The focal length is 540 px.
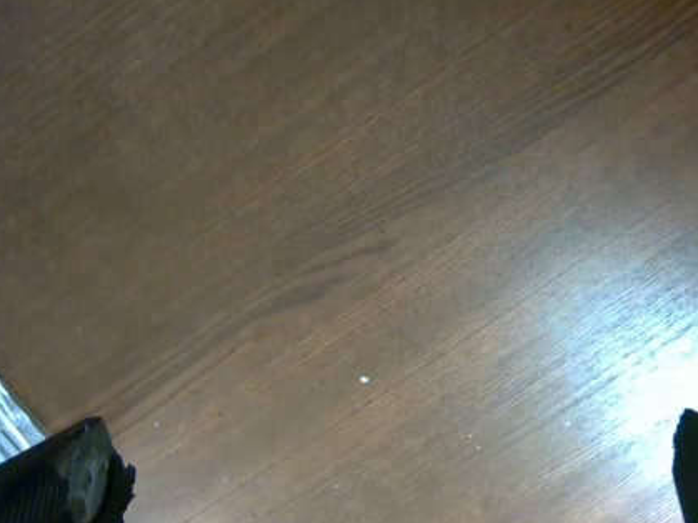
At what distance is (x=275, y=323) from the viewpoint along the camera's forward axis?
332 millimetres

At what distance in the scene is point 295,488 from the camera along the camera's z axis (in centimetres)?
34.7

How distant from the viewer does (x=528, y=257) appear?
0.33m

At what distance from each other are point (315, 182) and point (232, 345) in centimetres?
11.1

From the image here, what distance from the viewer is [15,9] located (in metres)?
0.31

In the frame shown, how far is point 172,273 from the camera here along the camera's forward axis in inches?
12.91

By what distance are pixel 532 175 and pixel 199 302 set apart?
0.21 m

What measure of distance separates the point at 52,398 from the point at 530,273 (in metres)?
0.30

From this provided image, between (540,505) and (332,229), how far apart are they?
0.23 m

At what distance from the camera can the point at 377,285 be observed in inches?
12.94

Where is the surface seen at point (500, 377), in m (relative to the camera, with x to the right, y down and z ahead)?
(0.096, 0.073, 0.336)

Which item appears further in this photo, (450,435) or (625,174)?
(450,435)

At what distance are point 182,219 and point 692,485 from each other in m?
0.29

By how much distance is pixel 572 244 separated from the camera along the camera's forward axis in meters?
0.33

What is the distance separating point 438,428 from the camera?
341 mm

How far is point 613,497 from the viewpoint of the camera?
1.140 feet

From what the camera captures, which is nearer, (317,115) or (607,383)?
(317,115)

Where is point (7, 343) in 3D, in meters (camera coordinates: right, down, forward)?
(-0.205, 0.050, 0.334)

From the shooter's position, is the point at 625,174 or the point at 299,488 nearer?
the point at 625,174

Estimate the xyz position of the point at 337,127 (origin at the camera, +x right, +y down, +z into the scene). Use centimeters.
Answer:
(-0.6, -7.8, 31.6)

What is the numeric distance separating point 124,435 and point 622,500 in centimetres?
32.2
